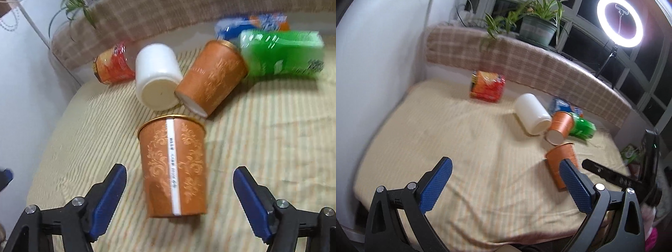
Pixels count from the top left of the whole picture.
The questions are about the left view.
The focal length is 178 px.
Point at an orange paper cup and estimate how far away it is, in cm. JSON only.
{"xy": [174, 167], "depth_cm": 13.7}
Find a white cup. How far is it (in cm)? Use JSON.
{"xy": [158, 77], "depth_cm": 22.4}
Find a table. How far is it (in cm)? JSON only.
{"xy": [306, 149], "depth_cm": 14.6}
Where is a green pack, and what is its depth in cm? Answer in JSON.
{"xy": [282, 53], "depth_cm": 18.3}
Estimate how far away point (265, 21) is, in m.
0.224
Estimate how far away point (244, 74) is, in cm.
21.7
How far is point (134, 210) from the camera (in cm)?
18.3
